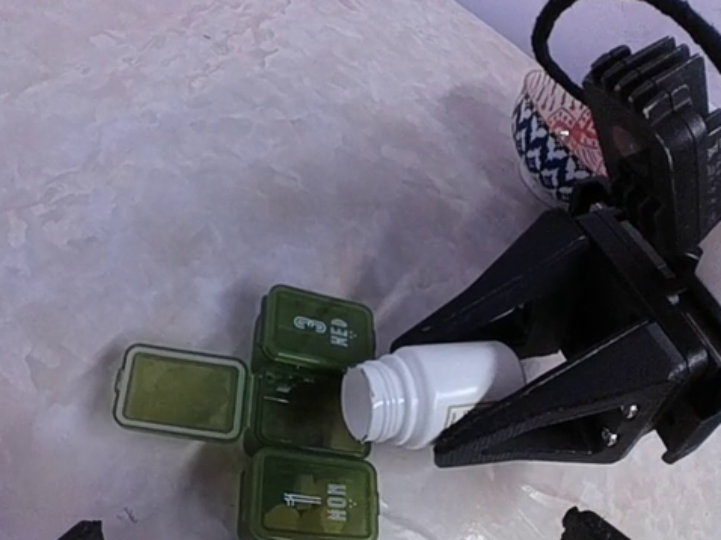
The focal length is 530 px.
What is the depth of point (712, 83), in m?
0.459
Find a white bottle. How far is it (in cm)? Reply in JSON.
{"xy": [403, 397], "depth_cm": 15.4}
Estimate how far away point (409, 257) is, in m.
0.257
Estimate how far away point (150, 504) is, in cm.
15.3
